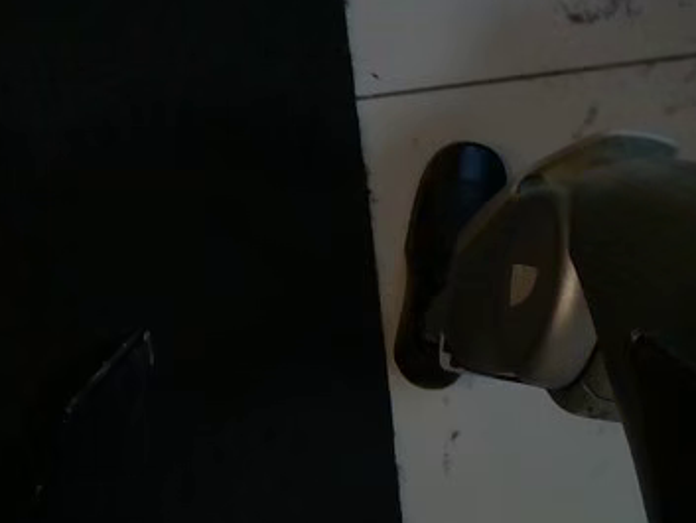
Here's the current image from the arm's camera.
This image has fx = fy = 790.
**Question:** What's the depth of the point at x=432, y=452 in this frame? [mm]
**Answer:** 644 mm

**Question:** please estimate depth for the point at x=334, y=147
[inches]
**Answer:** 24 in

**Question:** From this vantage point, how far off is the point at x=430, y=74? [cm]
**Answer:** 60 cm

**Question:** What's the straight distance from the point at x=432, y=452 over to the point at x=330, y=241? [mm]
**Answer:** 192 mm

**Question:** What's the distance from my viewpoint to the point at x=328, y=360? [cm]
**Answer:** 63 cm

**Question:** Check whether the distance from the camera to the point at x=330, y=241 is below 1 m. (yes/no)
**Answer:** yes

